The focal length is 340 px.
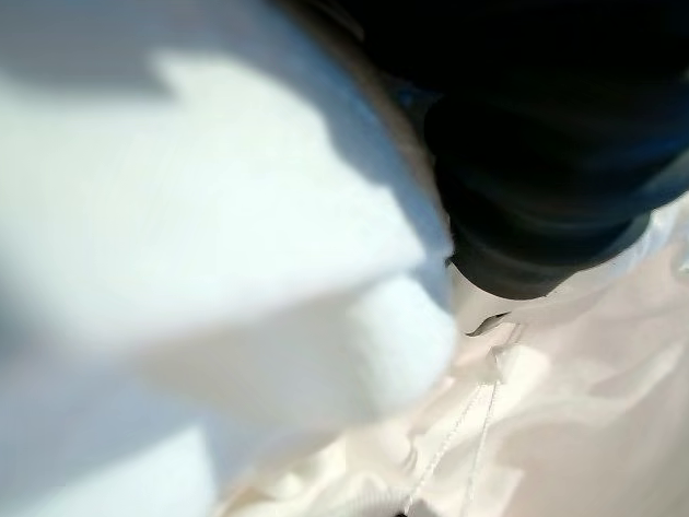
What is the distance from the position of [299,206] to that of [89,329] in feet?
0.157

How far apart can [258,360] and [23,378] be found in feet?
0.156

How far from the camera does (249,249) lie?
0.064 metres

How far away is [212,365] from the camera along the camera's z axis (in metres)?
0.060

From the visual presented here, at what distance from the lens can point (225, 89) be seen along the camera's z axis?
0.216ft

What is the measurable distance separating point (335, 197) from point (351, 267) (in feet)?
0.048

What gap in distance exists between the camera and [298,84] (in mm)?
64

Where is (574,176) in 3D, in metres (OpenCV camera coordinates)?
(0.041, -0.015, 0.062)

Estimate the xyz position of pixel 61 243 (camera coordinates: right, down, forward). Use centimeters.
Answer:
(-5.3, -0.3, 6.7)

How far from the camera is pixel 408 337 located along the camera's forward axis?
75mm

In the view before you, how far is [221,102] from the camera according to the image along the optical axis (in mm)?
68

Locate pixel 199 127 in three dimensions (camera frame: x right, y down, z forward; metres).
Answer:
(-0.031, -0.028, 0.076)

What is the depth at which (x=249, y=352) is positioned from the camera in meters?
0.064

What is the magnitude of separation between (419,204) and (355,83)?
2.7 cm

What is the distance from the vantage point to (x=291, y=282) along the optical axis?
0.064 metres

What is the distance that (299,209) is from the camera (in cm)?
6.9

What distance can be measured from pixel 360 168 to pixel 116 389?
62 millimetres

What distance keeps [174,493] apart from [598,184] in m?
0.097
